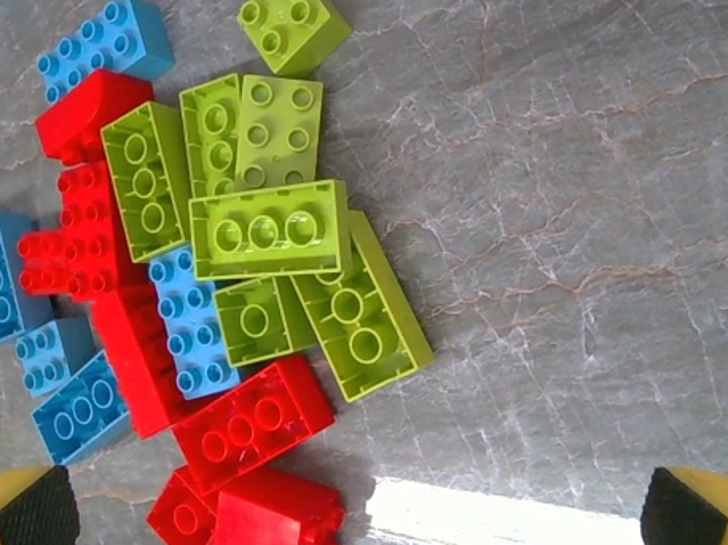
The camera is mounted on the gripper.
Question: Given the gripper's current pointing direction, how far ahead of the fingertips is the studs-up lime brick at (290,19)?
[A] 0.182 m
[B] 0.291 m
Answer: [A]

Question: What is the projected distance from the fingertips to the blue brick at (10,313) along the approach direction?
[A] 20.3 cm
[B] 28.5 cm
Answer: [A]

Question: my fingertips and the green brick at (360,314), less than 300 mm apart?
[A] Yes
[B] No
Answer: [A]

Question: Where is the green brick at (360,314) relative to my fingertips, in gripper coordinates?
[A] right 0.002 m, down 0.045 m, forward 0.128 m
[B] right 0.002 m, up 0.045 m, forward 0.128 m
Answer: [A]

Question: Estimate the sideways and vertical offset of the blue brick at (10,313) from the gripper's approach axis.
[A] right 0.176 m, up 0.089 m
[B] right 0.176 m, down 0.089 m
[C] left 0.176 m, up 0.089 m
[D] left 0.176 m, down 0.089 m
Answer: [D]

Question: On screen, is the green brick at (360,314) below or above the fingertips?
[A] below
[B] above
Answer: [B]

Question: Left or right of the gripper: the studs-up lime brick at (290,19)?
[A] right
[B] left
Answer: [B]

